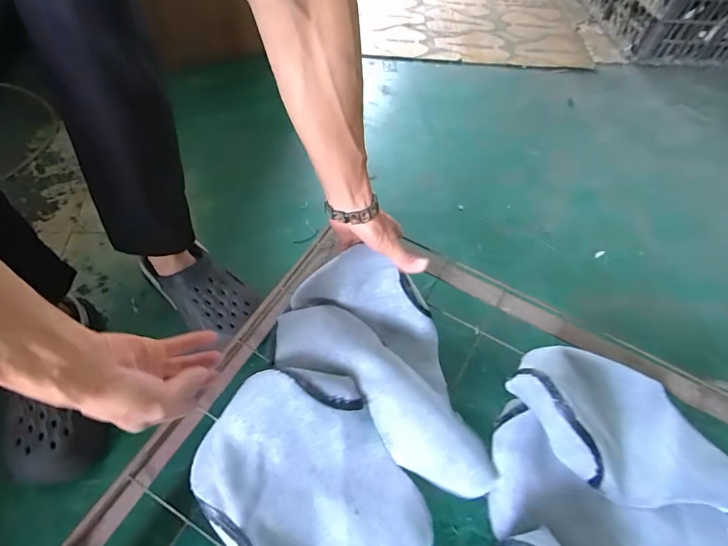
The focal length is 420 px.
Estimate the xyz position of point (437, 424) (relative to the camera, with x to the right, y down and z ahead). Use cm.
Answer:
(8.9, 18.4, 51.5)

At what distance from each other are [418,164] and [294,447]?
0.797 m

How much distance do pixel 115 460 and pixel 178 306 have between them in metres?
0.244

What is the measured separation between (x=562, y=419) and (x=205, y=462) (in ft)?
1.349

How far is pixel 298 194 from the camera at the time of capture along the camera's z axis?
93.1 centimetres

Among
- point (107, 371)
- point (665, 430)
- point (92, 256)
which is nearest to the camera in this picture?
point (107, 371)

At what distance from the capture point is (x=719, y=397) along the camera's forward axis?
2.058ft

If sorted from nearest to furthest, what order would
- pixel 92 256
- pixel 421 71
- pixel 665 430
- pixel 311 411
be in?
pixel 311 411
pixel 665 430
pixel 92 256
pixel 421 71

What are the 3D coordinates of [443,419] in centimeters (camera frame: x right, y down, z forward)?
(9.7, 18.1, 52.3)

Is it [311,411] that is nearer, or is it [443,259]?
[311,411]

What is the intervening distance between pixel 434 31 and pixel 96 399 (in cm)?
153.1

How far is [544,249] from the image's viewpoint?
36.76 inches

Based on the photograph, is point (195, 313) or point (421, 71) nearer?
point (195, 313)

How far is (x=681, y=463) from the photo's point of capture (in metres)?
0.558

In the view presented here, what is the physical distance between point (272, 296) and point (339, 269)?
0.361 feet

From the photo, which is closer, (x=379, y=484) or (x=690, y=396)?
(x=379, y=484)

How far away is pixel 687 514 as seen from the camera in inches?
20.78

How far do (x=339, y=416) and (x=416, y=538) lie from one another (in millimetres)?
159

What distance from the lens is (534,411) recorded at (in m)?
0.511

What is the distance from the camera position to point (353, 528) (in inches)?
18.90

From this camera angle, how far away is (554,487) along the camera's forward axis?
516mm

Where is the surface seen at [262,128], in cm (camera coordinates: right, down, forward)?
(-30.8, -43.6, 124.9)

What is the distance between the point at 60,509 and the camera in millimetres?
540
